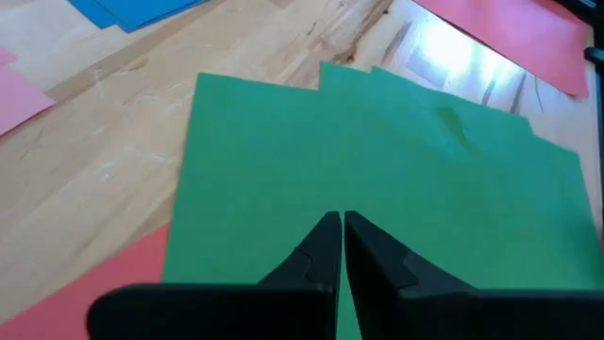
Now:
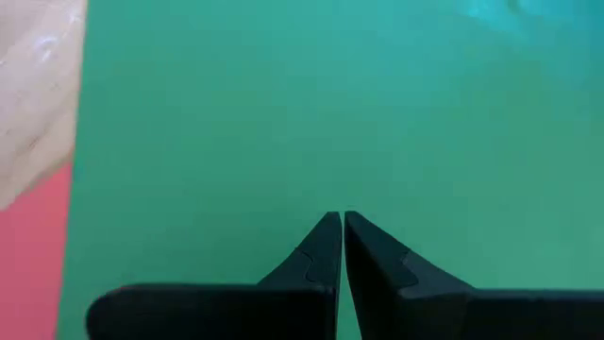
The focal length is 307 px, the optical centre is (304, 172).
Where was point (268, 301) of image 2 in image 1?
on the gripper
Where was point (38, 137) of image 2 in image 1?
[91, 239]
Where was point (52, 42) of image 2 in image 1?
[109, 169]
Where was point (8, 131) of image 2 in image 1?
[71, 235]
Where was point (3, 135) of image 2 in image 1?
[67, 238]
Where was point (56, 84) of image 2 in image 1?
[108, 200]
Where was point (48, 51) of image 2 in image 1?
[106, 175]
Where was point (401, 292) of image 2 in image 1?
on the gripper
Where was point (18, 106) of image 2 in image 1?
[80, 216]
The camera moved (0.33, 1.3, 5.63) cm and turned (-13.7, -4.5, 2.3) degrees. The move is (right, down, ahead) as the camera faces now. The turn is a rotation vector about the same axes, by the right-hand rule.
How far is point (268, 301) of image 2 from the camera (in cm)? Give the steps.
Match in image 1: it moves with the camera, so can't triangulate
Depth by eye ≈ 3.4 cm
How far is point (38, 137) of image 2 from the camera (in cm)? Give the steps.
Match in image 1: (91, 239)
Lens distortion: small
With the camera's turn undone = (91, 239) rotated by (13.7, 4.5, -2.3) degrees = (131, 171)
Disparity in x = 131 - 38 = 93 px
Pixels from centre = 131 - 304 = -173 px
Depth = (focal length * move right - pixels from centre * move ahead) / disparity = (307 * 0.33 - (-173) * 5.63) / 93 = (101.31 - (-973.99)) / 93 = 1075.3 / 93 = 11.6 cm
